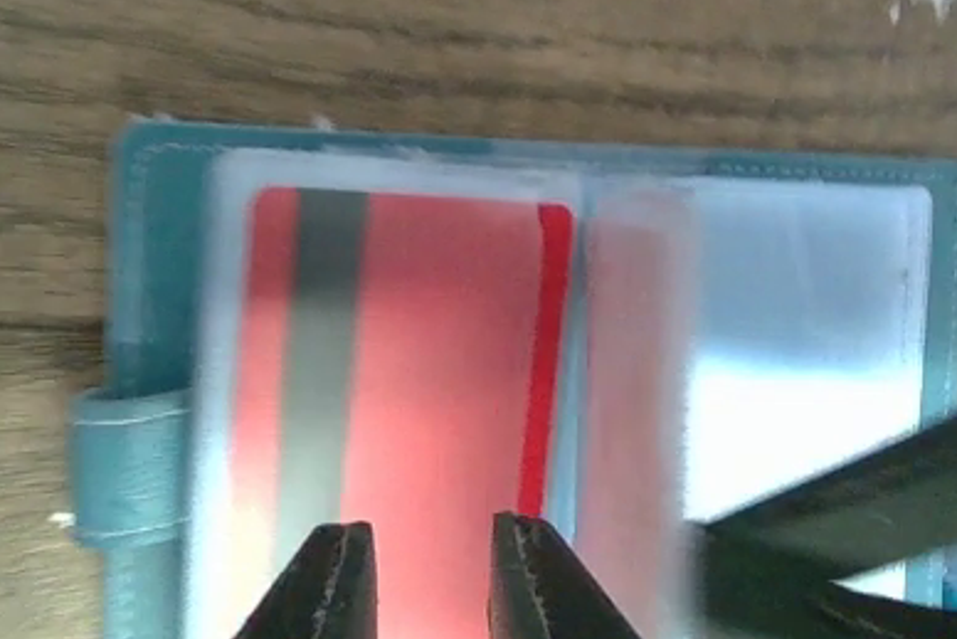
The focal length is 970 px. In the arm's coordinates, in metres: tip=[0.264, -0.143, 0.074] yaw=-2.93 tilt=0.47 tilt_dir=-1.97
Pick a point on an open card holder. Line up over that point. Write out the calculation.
Open card holder: pixel (141, 368)
Where the gripper would land: (341, 446)
Gap right in the image ≈ -0.028 m
Gap up in the image ≈ 0.010 m
Image right, in the arm's axes = (cos(yaw), sin(yaw)) = (cos(-2.93), sin(-2.93)) = (-0.978, -0.210)
Image up, in the arm's axes = (-sin(yaw), cos(yaw)) = (0.210, -0.978)
Move = gap right · image right + gap up · image up = -0.028 · (-0.978, -0.210) + 0.010 · (0.210, -0.978) = (0.029, -0.004) m
New position = tip + move = (0.264, -0.143) + (0.029, -0.004) = (0.293, -0.147) m
Length of the move = √(0.029² + (-0.004)²) = 0.029 m
Lined up already (within 0.02 m)? 0.029 ≥ 0.02, so no
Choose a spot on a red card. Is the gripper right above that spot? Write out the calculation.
Red card: pixel (420, 368)
Where the gripper would land: (341, 446)
Gap right in the image ≈ 0.013 m
Gap up in the image ≈ 0.011 m
Image right, in the arm's axes = (cos(yaw), sin(yaw)) = (cos(-2.93), sin(-2.93)) = (-0.978, -0.210)
Image up, in the arm's axes = (-sin(yaw), cos(yaw)) = (0.210, -0.978)
Move = gap right · image right + gap up · image up = 0.013 · (-0.978, -0.210) + 0.011 · (0.210, -0.978) = (-0.010, -0.013) m
New position = tip + move = (0.264, -0.143) + (-0.010, -0.013) = (0.254, -0.156) m
Length of the move = √((-0.010)² + (-0.013)²) = 0.016 m
Lined up (within 0.02 m)? 0.016 < 0.02, so yes
